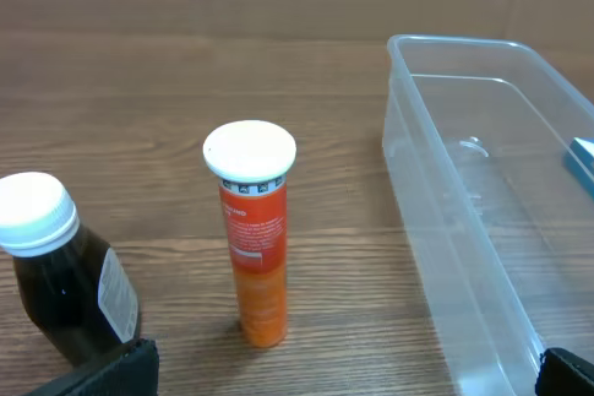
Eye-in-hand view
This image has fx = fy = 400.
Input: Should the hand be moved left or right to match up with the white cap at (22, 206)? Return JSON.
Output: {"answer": "left"}
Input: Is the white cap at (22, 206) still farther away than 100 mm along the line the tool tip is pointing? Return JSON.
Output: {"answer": false}
